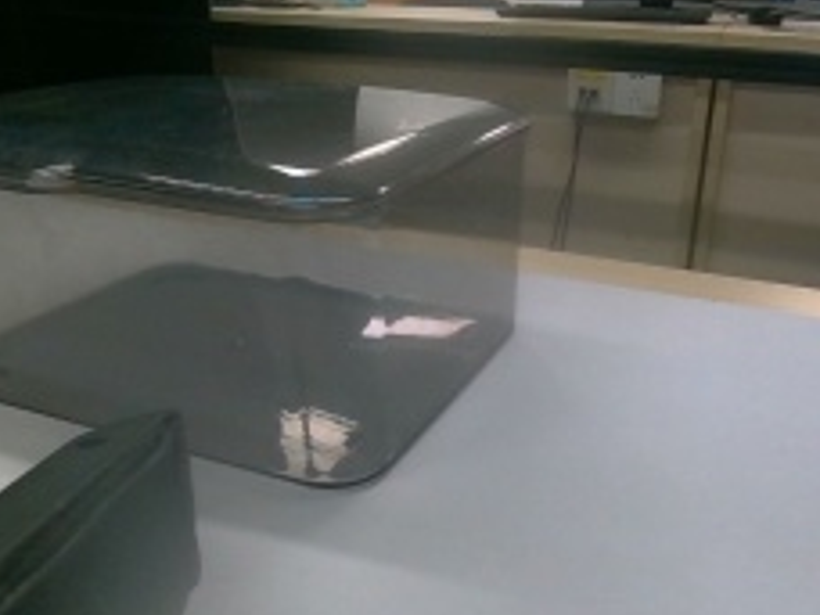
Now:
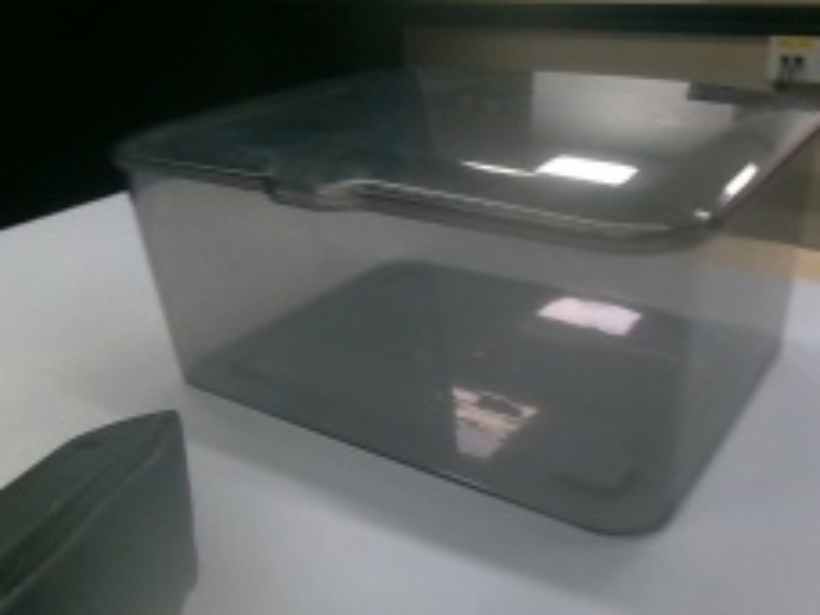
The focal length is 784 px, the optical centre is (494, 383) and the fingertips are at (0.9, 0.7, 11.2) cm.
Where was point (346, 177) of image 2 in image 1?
[57, 162]
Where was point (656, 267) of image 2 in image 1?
[345, 239]
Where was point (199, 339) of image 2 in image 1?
out of view
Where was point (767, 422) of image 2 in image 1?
[495, 393]
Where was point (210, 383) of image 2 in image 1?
out of view
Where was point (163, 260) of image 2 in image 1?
out of view
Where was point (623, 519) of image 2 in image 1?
[339, 473]
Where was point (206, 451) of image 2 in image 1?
out of view
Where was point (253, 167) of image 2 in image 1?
out of view
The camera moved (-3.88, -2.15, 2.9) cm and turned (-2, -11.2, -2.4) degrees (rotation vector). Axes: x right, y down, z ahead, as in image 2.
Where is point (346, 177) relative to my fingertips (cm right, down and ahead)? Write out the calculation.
Match in image 1: (57, 162)
Lens distortion: small
Without the rotation = (57, 162) rotated by (2, 11.2, 2.4) degrees = (246, 138)
Shift in x = 246 − 346 = -100 px
Pixels from centre = 246 − 494 = -248 px
Depth = (focal length × move right − pixels from centre × move ahead) / shift = (784 × (-3.88) − (-248) × 2.9) / (-100) = (-3041.92 − (-719.2)) / (-100) = -2322.72 / (-100) = 23.2 cm
Right of the camera = (x − centre x) × depth / focal length = (346 − 494) × 23.2 / 784 = -4.4 cm
Down from the camera = (y − centre y) × depth / focal length = (177 − 383) × 23.2 / 784 = -6.1 cm
From the fingertips = (right, down, depth) − fingertips = (-4.4, -6.1, 23.2) − (0.9, 0.7, 11.2) = (-5.3, -6.8, 12.0) cm
If I closed now, would that point be between the fingertips? no
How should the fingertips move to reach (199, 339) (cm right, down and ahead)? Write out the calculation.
Match in image 1: out of view, so can't triangulate
Estimated depth ≈ 31.5 cm
Right of the camera = (x − centre x) × depth / focal length = (199 − 494) × 31.5 / 784 = -11.9 cm
Down from the camera = (y − centre y) × depth / focal length = (339 − 383) × 31.5 / 784 = -1.8 cm
From the fingertips = (right, down, depth) − fingertips = (-11.9, -1.8, 31.5) − (0.9, 0.7, 11.2) = (-12.8, -2.5, 20.3) cm
If I closed now, would that point be between the fingertips? no
